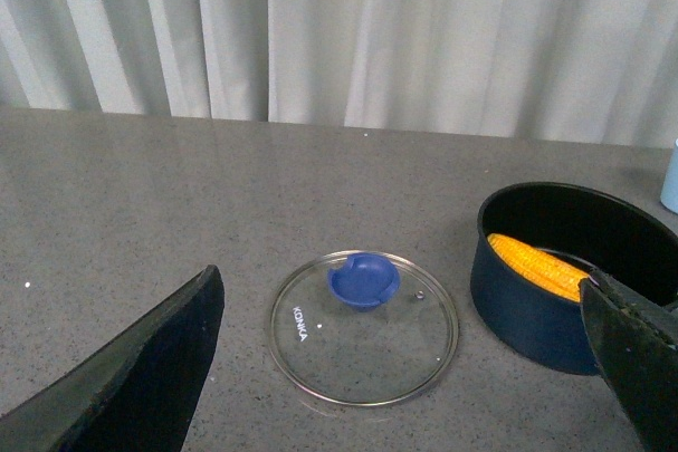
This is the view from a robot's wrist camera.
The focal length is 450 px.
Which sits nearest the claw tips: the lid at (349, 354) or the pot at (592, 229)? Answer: The lid is nearer.
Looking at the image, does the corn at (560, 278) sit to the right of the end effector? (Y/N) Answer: Y
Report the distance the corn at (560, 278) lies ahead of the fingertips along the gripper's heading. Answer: 20.5 centimetres along the approach axis.
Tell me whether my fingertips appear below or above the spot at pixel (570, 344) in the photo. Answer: The fingertips appear above the spot at pixel (570, 344) in the photo.
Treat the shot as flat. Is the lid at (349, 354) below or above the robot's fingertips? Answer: The lid at (349, 354) appears below the robot's fingertips in the shot.
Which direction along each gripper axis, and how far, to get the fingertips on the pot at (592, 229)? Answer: In the end effector's own frame, reaching the pot at (592, 229) takes a move of 22.8 centimetres right, 18.6 centimetres down and 28.7 centimetres forward.
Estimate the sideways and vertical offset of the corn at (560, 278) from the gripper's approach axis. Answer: Go 16.1 centimetres right and 17.8 centimetres down.
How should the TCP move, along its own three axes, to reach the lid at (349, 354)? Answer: The gripper should go 1.5 centimetres left, 23.3 centimetres down and 17.4 centimetres forward.
